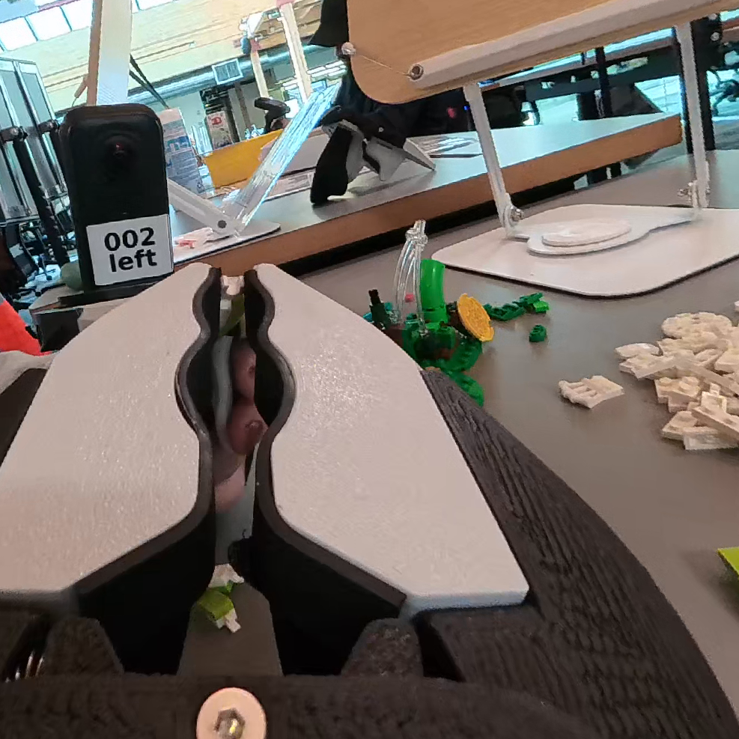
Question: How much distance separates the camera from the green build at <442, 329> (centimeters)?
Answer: about 35.6 centimeters

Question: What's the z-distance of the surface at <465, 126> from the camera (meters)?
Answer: about 1.732 meters

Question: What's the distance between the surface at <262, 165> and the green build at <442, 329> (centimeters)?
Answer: about 56.4 centimeters

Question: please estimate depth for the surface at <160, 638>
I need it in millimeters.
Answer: about 213 millimeters

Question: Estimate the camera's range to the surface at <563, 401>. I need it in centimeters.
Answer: about 31.3 centimeters

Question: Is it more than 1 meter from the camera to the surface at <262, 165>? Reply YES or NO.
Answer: NO

